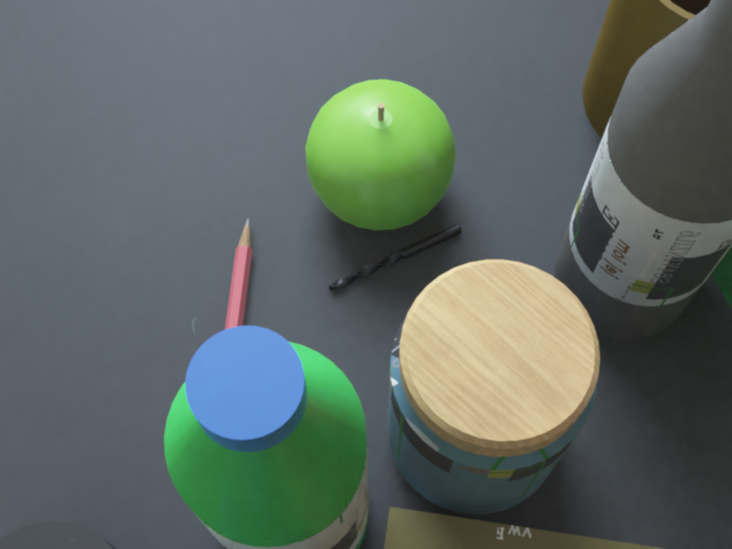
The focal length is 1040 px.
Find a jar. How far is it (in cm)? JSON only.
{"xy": [489, 384], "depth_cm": 33.6}
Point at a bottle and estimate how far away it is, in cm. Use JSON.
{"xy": [269, 444], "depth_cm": 26.7}
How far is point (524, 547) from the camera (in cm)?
39.1
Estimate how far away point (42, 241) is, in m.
0.474
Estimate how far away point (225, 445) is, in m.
0.267
